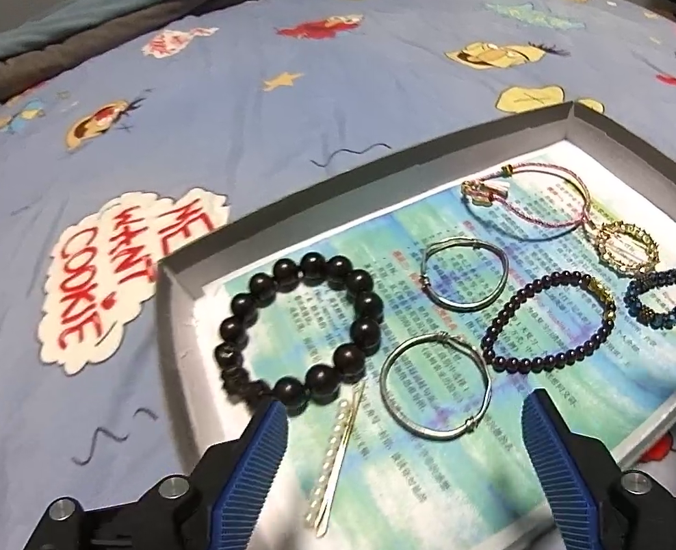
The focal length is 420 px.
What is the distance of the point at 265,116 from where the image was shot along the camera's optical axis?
0.366m

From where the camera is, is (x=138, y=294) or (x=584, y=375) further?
(x=138, y=294)

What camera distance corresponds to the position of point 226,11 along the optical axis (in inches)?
30.19

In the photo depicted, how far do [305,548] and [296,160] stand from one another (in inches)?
9.92

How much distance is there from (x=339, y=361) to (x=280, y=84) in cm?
34.4

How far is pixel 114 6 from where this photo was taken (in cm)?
71.7

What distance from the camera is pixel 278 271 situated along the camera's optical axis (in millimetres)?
219

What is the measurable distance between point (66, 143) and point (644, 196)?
0.597m

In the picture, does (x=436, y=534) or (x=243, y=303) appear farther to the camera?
(x=243, y=303)

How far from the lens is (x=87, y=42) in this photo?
71.4cm

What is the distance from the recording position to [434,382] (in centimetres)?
17.3

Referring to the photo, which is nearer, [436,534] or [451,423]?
[436,534]

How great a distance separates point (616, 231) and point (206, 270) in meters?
0.235

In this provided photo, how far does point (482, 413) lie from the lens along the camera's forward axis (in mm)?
155

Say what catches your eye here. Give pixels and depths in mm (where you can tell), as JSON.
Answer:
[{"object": "blue bead bracelet", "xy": [659, 297]}, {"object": "pink cord bracelet", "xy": [532, 203]}, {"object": "grey tray", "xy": [180, 322], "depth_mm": 203}, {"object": "gold chain bracelet", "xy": [627, 246]}, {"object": "black bead bracelet", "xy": [295, 332]}, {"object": "pearl hairpin", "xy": [330, 470], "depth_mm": 155}]

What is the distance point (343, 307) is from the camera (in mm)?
208

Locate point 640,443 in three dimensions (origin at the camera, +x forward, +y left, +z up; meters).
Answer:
(0.109, -0.102, -0.058)

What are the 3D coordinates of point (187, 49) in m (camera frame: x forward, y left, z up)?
(0.586, 0.257, 0.362)
